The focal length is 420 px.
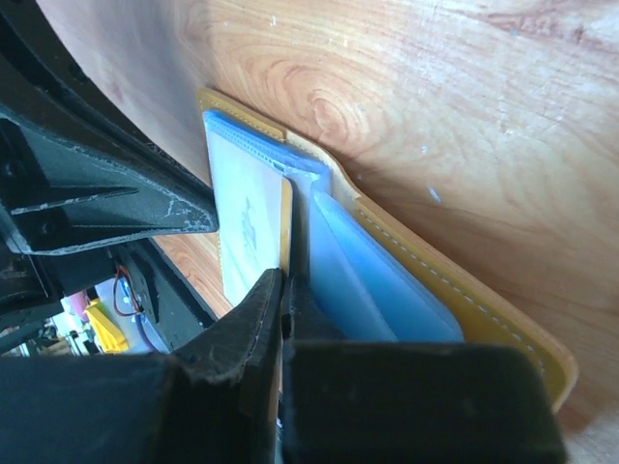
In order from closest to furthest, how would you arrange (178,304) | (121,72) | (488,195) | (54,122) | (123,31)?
(488,195), (54,122), (123,31), (121,72), (178,304)

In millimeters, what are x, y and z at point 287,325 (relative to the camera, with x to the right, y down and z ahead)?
(-5, 23, 103)

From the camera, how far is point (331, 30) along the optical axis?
106mm

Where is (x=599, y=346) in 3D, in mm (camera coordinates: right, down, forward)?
(57, 23, 83)

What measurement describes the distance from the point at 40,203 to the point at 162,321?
255 mm

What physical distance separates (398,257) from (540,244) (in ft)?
0.108

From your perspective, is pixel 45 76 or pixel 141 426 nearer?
pixel 141 426

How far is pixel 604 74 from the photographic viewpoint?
66 mm

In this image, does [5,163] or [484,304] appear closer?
[484,304]

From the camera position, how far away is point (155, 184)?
6.47 inches

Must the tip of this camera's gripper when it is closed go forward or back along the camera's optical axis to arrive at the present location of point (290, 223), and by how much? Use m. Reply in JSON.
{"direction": "back", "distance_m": 0.018}

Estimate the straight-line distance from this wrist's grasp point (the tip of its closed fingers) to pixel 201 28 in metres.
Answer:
0.100

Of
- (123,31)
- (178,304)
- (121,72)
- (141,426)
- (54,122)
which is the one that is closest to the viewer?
(141,426)

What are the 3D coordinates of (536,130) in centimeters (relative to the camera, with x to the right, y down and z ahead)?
(4.2, -1.9, 7.7)

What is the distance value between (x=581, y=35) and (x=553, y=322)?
56mm

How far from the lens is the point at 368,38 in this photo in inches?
3.88

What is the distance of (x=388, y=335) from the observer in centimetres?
10.7

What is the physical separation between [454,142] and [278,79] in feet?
0.210

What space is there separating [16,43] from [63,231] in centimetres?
7.6

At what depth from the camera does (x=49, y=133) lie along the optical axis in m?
0.143

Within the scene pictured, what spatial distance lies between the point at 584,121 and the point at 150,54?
0.632ft

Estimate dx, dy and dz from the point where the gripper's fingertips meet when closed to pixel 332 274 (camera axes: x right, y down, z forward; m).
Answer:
(0.015, -0.005, -0.027)

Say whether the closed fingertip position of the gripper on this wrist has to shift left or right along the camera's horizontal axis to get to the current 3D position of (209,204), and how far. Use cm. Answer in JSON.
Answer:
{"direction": "left", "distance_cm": 3.4}

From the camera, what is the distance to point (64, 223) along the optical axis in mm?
180

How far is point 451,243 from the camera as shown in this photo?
102 millimetres

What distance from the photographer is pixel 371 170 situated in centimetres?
11.3

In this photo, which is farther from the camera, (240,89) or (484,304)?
(240,89)
